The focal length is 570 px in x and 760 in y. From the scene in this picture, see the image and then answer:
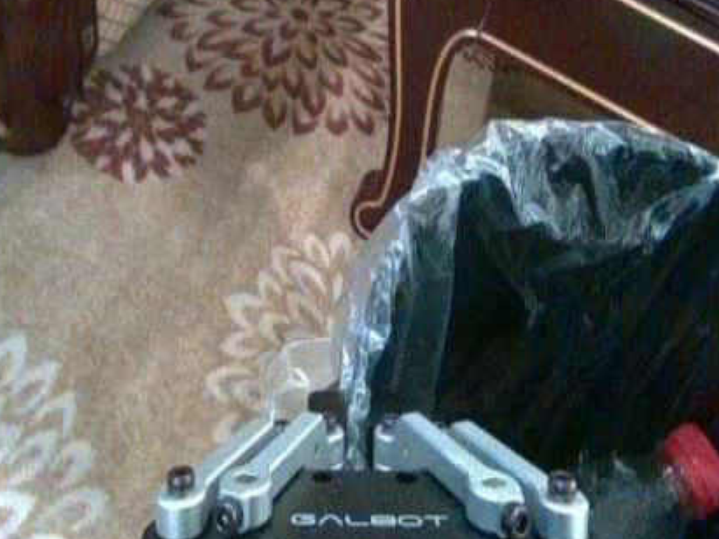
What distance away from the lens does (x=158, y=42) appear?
3.238 feet

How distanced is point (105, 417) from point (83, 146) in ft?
1.135

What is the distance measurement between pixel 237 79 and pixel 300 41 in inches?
6.66

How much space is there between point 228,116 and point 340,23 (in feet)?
1.152

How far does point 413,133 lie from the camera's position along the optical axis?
765 millimetres

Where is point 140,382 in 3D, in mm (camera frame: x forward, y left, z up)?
(679, 265, -102)

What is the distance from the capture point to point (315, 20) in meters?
1.152

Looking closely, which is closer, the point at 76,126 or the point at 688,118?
the point at 688,118

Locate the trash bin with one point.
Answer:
[630,300]

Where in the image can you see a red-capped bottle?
[691,466]

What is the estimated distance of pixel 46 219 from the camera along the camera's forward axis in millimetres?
748

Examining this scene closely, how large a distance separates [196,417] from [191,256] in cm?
18.7

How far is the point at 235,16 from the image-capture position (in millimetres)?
1083

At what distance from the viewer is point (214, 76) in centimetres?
98.2

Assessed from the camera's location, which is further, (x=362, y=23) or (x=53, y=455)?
(x=362, y=23)

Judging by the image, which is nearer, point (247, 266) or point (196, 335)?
point (196, 335)

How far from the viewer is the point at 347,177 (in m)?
0.950

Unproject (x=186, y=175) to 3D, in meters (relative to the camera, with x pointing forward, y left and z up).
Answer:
(0.855, 0.268, 0.110)

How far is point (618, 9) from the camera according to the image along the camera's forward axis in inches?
24.11
